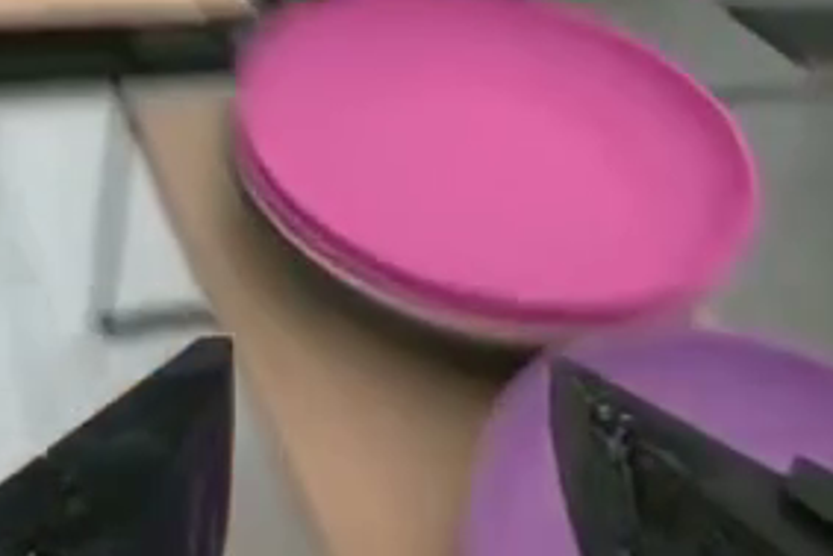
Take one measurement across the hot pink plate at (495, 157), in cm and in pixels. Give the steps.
Real span: about 18.7 cm
Edge pixels: (239, 154), (749, 154)
Span in the image = 749 - 239 = 510 px
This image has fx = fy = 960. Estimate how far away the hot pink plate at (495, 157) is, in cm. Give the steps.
Distance from the camera = focal length * real span / span in the image = 960 * 18.7 / 510 = 35.2 cm
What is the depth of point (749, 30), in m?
2.946
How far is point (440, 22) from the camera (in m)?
0.410
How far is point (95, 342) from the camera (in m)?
0.492
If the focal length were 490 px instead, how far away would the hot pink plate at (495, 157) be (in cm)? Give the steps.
Distance from the camera = focal length * real span / span in the image = 490 * 18.7 / 510 = 18.0 cm
